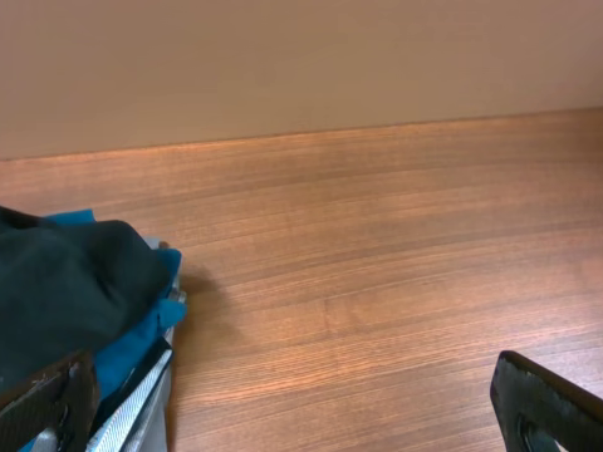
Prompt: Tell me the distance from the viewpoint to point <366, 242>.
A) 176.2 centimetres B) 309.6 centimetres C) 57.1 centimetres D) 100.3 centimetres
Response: C

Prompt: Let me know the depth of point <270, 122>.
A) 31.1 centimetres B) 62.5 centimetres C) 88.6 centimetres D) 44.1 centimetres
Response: B

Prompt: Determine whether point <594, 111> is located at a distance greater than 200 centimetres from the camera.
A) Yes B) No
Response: B

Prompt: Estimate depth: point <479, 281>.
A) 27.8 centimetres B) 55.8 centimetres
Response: B

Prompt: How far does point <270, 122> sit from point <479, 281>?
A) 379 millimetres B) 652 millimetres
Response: A

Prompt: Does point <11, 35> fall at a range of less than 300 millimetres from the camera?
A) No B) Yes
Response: A

